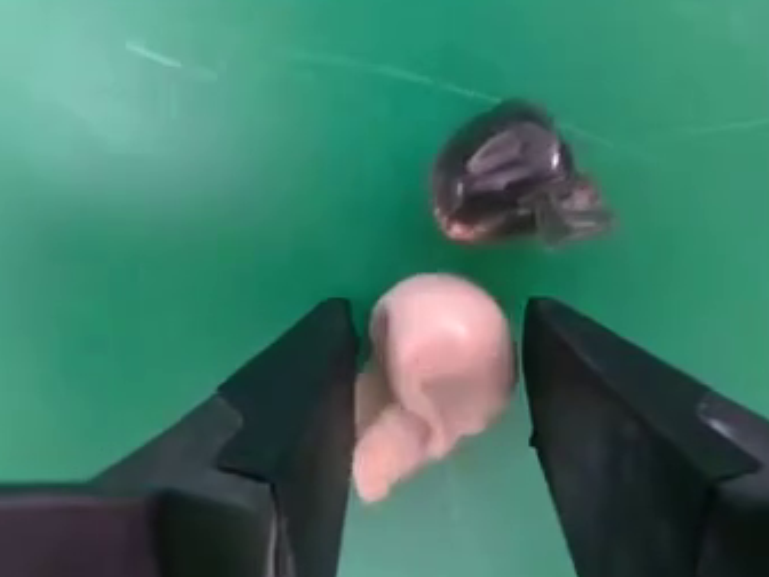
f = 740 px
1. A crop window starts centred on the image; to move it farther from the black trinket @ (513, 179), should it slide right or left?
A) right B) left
B
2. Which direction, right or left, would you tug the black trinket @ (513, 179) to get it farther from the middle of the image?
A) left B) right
B
